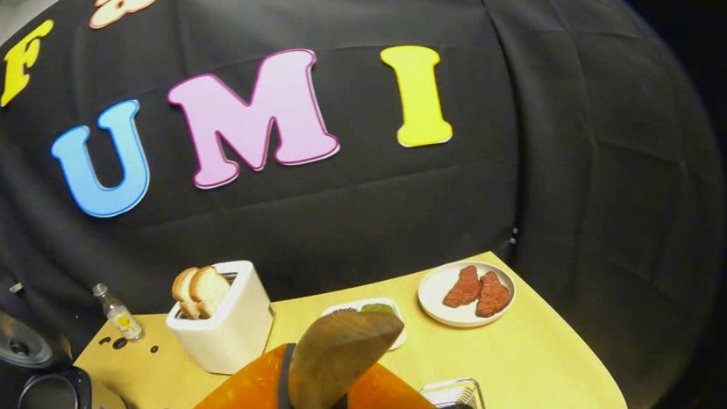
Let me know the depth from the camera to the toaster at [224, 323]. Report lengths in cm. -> 35.4 cm
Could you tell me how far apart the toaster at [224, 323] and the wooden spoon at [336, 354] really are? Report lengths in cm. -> 38.3 cm
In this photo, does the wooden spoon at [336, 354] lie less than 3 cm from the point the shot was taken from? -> no
